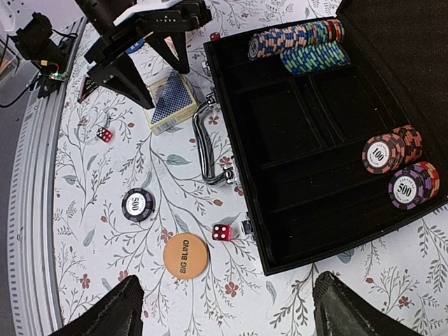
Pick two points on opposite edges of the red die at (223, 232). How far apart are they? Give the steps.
True size: about 1.9 cm
Endpoints: (212, 232), (232, 232)
Apparent size = 232 - 212 = 20 px
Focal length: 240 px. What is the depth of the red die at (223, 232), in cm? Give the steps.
Depth = focal length * true size / apparent size = 240 * 1.9 / 20 = 22.8 cm
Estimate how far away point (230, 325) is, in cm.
19.9
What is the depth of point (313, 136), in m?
0.244
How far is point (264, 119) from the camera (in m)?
0.268
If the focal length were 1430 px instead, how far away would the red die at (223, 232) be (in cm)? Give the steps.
Depth = focal length * true size / apparent size = 1430 * 1.9 / 20 = 135.8 cm
